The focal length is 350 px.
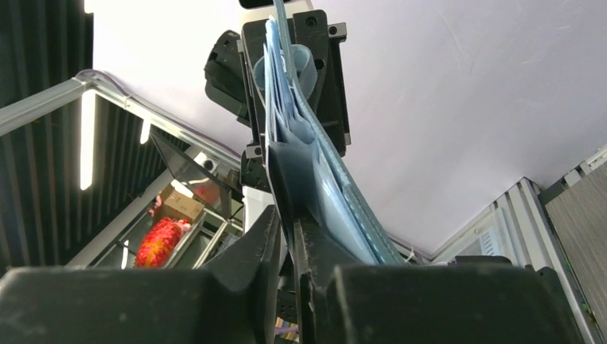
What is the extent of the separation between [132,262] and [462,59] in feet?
13.839

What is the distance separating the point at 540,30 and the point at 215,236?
4153 mm

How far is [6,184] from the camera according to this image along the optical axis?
231.1 centimetres

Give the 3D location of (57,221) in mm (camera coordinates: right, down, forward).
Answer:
(-2278, 459, 3095)

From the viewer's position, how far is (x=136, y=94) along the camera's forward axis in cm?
79.3

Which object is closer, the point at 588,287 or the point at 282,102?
the point at 282,102

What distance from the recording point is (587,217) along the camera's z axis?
0.496 meters

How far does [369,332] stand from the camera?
31 millimetres

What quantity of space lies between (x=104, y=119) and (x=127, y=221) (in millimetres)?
1572

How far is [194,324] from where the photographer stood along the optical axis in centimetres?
3.5

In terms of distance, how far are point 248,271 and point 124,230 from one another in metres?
4.575

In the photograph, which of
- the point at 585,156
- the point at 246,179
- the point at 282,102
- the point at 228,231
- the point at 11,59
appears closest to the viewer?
the point at 282,102

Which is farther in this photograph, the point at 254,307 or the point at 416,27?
the point at 416,27

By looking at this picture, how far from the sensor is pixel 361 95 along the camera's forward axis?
2.156 feet

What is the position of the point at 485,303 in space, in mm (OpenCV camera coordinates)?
(17, 12, 33)

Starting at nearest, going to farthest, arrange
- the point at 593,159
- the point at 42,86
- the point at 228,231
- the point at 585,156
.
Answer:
the point at 593,159 → the point at 585,156 → the point at 42,86 → the point at 228,231

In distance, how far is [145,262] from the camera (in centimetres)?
356.8

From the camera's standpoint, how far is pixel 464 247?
728mm

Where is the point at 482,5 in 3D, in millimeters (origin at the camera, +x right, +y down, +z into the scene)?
(271, -251, 526)

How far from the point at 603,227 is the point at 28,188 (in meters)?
3.240

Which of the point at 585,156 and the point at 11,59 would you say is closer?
the point at 585,156

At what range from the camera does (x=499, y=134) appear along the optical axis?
0.632 m

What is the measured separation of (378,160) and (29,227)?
3205 mm
